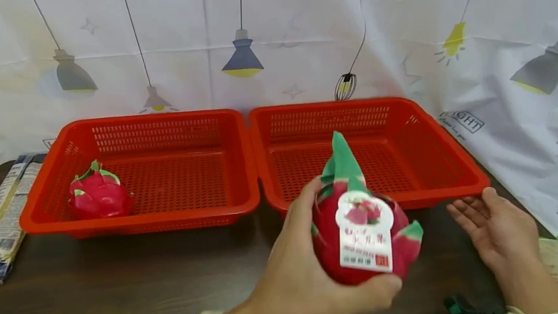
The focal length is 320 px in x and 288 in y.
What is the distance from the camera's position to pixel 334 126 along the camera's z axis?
0.692 meters

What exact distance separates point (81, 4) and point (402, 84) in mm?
600

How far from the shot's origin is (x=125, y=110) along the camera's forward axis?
1.942ft

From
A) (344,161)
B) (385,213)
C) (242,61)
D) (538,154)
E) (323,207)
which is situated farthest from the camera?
(538,154)

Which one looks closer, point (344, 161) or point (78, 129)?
point (344, 161)

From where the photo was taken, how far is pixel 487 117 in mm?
696

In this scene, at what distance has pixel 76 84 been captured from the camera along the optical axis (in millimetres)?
531

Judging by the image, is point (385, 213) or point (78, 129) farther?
point (78, 129)

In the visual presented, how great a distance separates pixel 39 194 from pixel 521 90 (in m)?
0.837

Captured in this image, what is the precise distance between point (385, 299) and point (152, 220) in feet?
1.079

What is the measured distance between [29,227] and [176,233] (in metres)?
0.220

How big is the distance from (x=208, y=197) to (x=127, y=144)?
0.227 metres

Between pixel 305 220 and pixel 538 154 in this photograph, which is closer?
pixel 305 220

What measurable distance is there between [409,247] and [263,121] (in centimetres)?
39.9

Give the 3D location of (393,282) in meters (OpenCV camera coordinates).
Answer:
(0.084, 0.103, 0.256)

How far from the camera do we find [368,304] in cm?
24.2

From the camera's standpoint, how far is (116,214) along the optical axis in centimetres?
48.3

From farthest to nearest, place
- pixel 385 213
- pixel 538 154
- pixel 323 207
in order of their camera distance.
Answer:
1. pixel 538 154
2. pixel 323 207
3. pixel 385 213

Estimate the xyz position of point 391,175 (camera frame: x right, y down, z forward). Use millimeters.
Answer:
(217, 39, 656)

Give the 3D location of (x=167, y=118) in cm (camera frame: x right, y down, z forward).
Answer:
(-22.9, -8.7, 62.4)

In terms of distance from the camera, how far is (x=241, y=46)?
0.525 metres

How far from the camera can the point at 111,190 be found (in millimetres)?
492

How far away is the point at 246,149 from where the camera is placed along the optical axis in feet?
1.781
